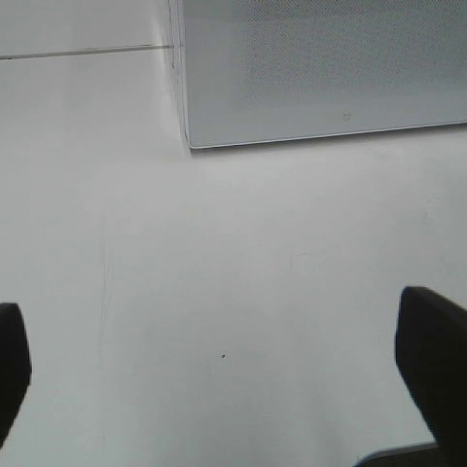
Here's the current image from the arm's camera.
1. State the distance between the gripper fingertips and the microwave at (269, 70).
38.8 cm away.
